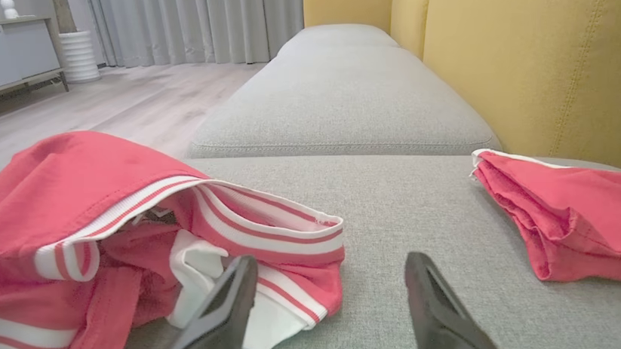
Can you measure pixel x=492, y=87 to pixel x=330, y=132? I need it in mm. 364 mm
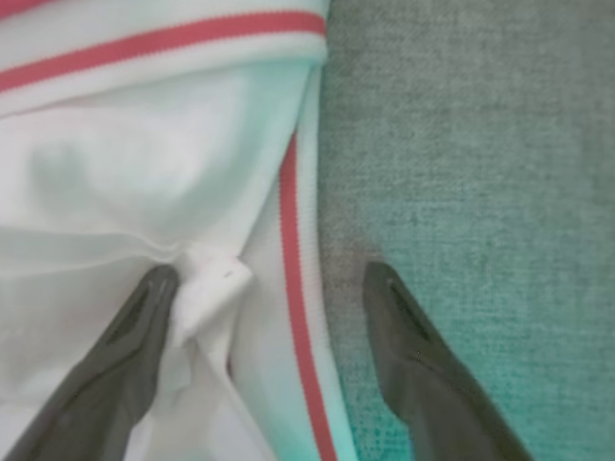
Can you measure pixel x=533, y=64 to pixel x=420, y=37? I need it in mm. 22 mm
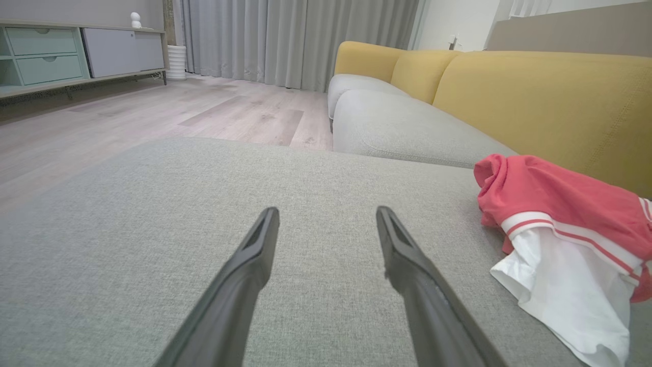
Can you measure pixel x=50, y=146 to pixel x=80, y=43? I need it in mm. 979 mm
